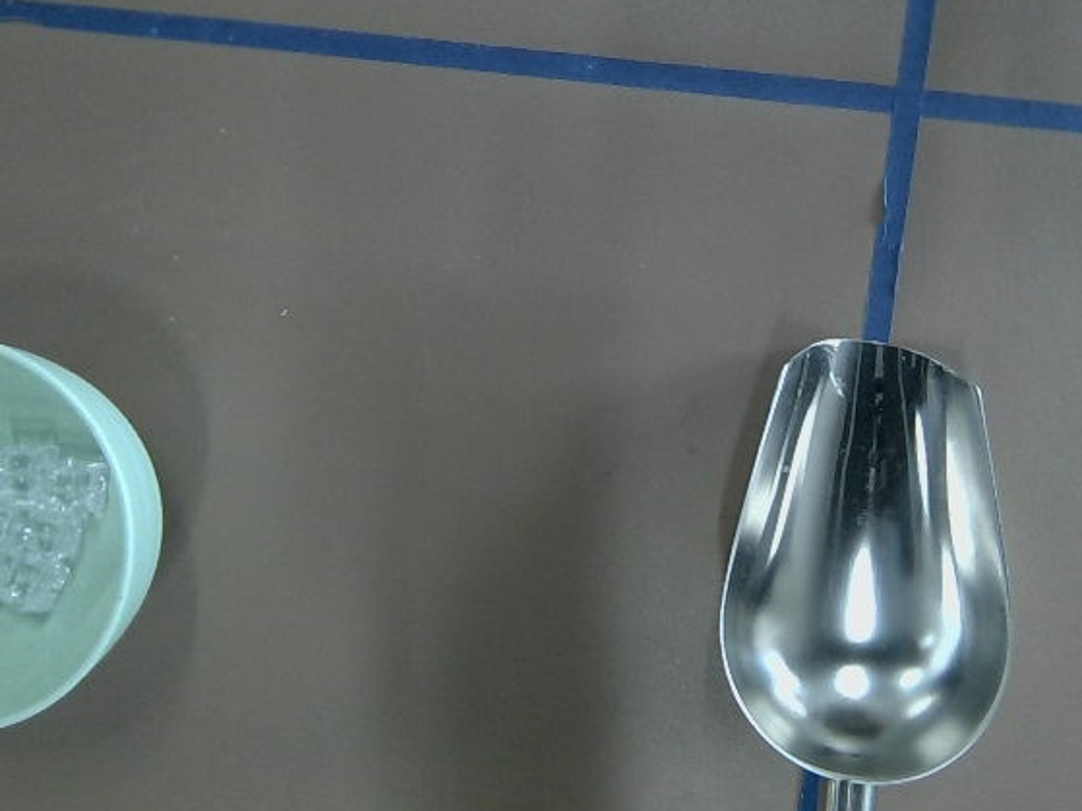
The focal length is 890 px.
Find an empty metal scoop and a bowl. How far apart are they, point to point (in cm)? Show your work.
Empty metal scoop: at (866, 575), depth ≈ 31.3 cm
Bowl: at (97, 575), depth ≈ 33.9 cm
Offset in the image plane ≈ 28.4 cm
Depth offset = 33.9 − 31.3 = 2.6 cm
Total distance = √(offset in the image plane² + depth offset²) = √(28.4² + 2.6²) = 28.5 cm
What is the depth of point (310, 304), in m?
0.34
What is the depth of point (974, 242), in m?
0.33
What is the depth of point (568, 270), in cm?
33.9
